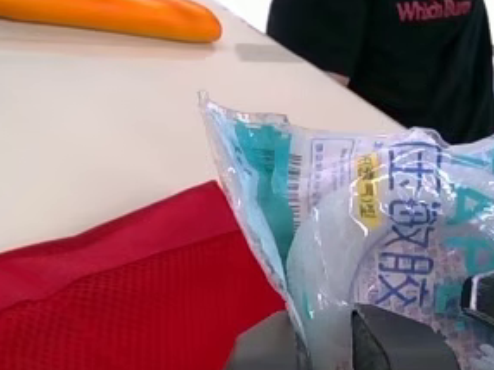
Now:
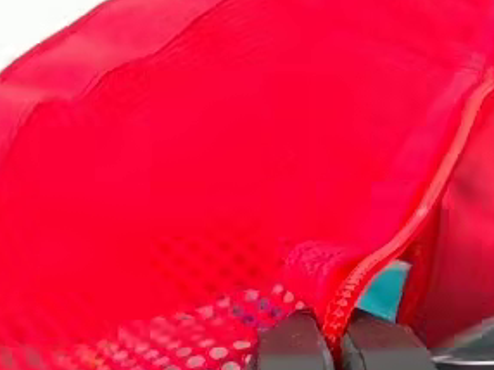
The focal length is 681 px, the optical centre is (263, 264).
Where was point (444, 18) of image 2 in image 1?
hidden
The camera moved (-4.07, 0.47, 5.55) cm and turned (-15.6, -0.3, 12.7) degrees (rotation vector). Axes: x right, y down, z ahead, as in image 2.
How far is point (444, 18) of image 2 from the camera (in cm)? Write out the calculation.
In image 1: hidden, so can't triangulate
Depth by eye: about 27.2 cm
